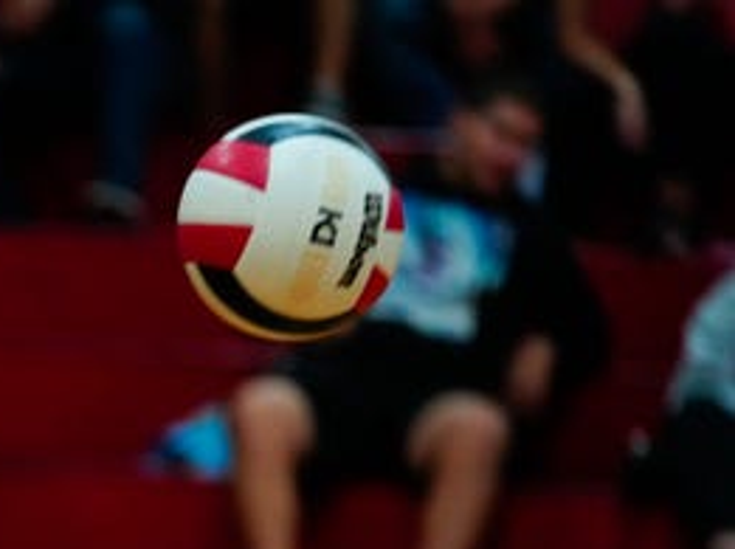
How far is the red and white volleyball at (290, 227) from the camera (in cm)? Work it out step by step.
Opposite edges: (290, 113), (290, 343)
Physical size ≈ 30.1 cm
Apparent size = 343 − 113 = 230 px
Focal length ≈ 5130 px
Distance = focal length × physical size ÷ apparent size = 5130 × 30.1 ÷ 230 = 671.4 cm
